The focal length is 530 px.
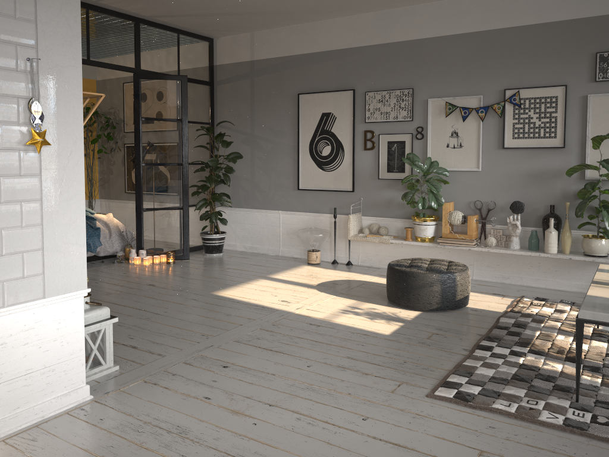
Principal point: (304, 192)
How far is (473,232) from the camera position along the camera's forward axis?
541 centimetres

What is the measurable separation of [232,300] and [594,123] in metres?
3.76

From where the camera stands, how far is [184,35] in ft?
23.1

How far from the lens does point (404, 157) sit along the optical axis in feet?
18.3

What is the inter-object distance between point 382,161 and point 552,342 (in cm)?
300

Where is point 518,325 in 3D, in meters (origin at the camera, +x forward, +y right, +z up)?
(3.99, 1.62, -1.00)

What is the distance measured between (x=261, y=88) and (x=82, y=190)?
4.63 meters

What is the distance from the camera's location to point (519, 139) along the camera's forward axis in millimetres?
5332

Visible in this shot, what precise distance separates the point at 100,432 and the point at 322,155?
459 cm

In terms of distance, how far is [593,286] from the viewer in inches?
126

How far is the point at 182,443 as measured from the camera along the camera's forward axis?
7.76 feet

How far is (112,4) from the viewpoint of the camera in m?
5.86

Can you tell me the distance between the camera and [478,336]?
3812 millimetres

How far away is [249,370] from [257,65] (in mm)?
4828

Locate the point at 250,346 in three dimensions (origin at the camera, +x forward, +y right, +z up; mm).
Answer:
(3604, -373, -1051)

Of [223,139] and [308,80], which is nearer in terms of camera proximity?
[308,80]

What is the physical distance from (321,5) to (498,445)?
484 cm

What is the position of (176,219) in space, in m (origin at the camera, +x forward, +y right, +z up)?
(6.60, -1.61, -0.34)

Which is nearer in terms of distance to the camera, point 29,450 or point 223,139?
point 29,450

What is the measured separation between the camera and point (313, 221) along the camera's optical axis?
266 inches

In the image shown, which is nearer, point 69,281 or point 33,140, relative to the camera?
point 33,140

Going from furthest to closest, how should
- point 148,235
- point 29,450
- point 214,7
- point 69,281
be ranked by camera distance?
point 148,235
point 214,7
point 69,281
point 29,450

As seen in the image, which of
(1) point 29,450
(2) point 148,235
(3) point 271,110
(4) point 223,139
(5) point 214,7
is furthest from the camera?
(4) point 223,139
